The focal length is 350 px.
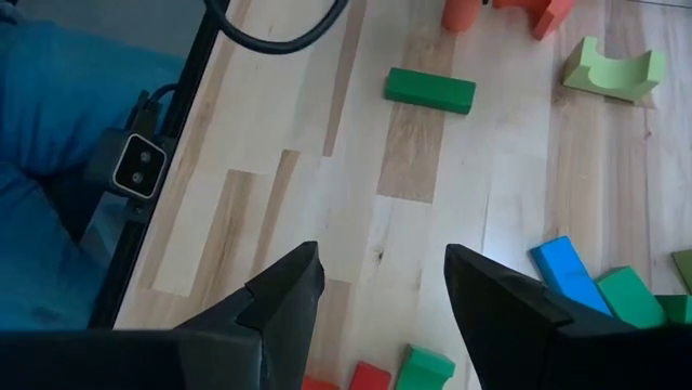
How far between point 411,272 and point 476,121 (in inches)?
5.53

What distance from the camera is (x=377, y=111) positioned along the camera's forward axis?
1.016 ft

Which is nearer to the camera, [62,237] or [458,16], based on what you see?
[458,16]

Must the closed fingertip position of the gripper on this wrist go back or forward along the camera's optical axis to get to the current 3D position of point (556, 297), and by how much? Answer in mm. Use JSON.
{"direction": "back", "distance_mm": 39}

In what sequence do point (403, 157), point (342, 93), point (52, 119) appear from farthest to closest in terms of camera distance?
1. point (52, 119)
2. point (342, 93)
3. point (403, 157)

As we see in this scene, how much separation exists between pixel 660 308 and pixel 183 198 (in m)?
0.369

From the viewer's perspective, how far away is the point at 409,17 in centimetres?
33.5

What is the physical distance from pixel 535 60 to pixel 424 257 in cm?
20.6

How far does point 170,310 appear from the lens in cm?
27.4

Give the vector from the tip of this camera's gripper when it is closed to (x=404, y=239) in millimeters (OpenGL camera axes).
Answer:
(32, -15, -167)

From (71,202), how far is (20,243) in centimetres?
11.3

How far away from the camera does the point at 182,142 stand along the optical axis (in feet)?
1.035

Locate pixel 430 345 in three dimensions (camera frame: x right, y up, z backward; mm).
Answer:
(58, -107, -253)

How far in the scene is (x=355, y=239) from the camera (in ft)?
0.916

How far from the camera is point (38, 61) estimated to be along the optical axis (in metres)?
0.581

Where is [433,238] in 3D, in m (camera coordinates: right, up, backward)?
(0.064, -0.032, -0.275)

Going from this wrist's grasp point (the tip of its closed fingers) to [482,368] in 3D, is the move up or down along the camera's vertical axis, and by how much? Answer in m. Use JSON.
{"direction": "down", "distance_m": 0.022}

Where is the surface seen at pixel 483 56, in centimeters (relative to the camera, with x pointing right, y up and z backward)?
(12.1, 12.8, -31.7)

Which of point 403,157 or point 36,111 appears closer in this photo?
point 403,157

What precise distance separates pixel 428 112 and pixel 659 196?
0.629 feet

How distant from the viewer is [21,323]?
1.725ft

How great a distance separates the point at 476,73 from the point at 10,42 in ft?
2.495

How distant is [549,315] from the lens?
62 mm

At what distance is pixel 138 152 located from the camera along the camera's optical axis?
269 millimetres

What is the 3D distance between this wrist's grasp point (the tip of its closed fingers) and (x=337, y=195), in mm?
184

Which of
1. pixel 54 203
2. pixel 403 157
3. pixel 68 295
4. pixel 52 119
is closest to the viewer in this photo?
pixel 403 157
